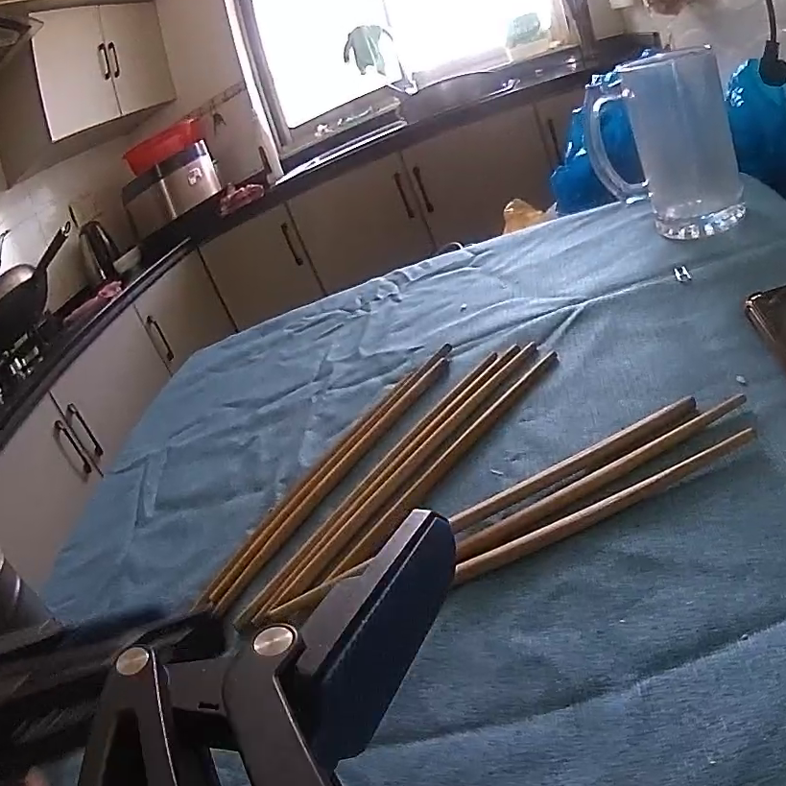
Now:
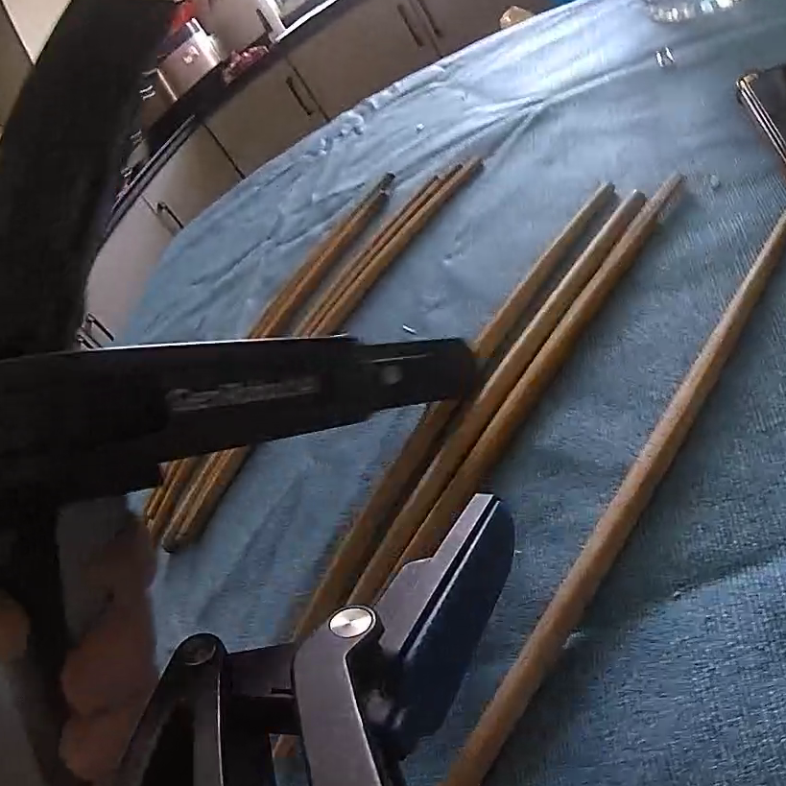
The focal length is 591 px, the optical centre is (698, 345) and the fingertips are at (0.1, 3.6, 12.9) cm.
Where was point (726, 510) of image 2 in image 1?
[772, 584]
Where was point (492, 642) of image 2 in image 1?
[611, 678]
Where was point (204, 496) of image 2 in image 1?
[289, 587]
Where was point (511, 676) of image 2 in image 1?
[632, 694]
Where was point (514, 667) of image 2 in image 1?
[630, 691]
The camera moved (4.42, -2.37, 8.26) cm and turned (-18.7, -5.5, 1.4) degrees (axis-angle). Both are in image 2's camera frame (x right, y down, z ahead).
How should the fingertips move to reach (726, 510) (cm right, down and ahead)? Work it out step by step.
Match in image 1: (772, 584)
Lens distortion: too large to triangulate
Depth by eye: about 14.4 cm
Right of the camera = (x - centre x) * depth / focal length = (726 - 698) * 14.4 / 591 = 0.7 cm
Down from the camera = (y - centre y) * depth / focal length = (510 - 345) * 14.4 / 591 = 4.0 cm
Offset = (right, down, depth) - fingertips = (0.7, 4.0, 14.4) - (0.1, 3.6, 12.9) = (0.6, 0.4, 1.5) cm
Between the fingers? maybe
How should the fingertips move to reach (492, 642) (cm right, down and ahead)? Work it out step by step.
Match in image 1: (611, 678)
Lens distortion: too large to triangulate
Depth by eye: about 13.4 cm
Right of the camera: about -5.4 cm
Down from the camera: about 7.8 cm
Offset = (right, down, depth) - fingertips = (-5.4, 7.8, 13.4) - (0.1, 3.6, 12.9) = (-5.5, 4.2, 0.5) cm
Between the fingers? no
